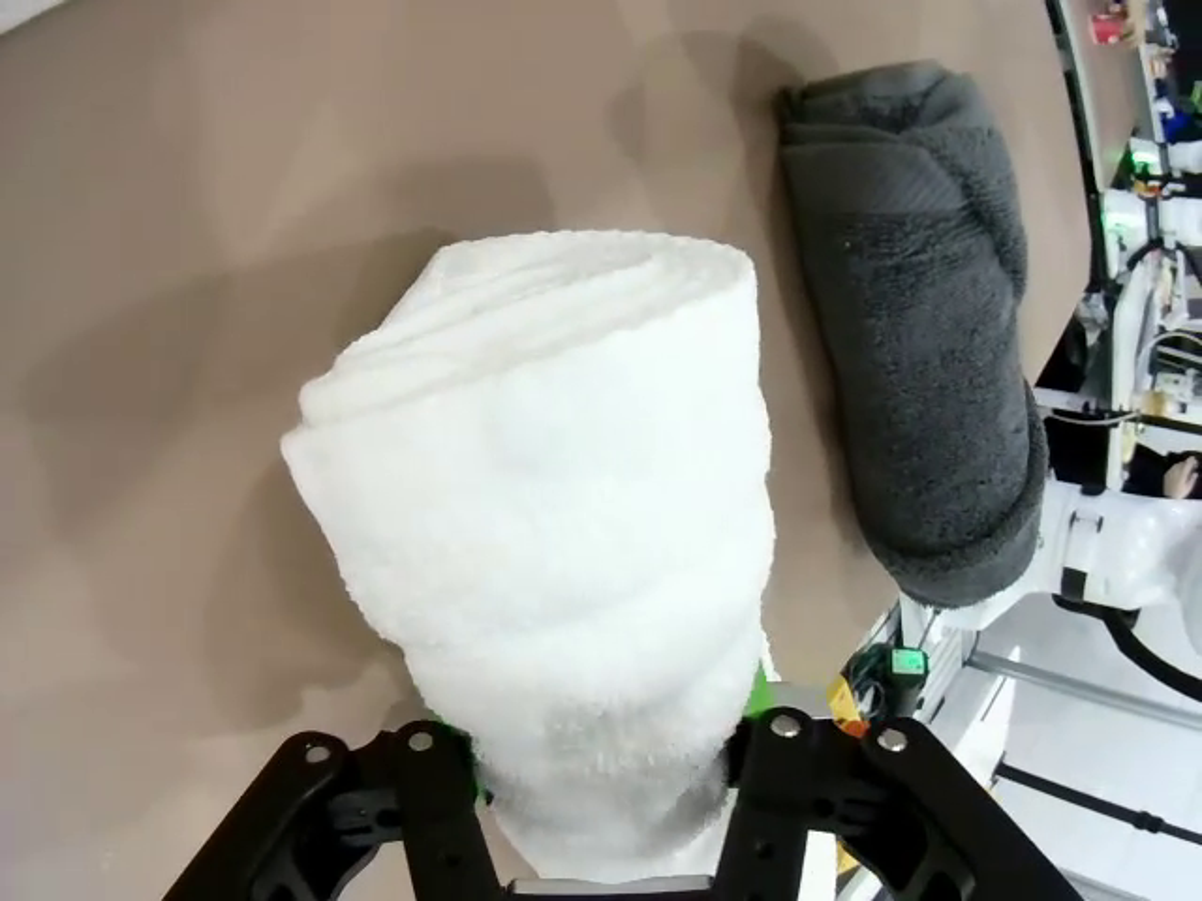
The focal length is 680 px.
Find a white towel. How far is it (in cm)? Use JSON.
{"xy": [528, 464], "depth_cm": 8.5}
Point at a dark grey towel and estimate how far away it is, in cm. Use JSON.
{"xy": [898, 177], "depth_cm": 16.6}
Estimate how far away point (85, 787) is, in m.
0.11
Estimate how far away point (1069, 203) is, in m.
0.49
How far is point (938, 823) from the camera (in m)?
0.08
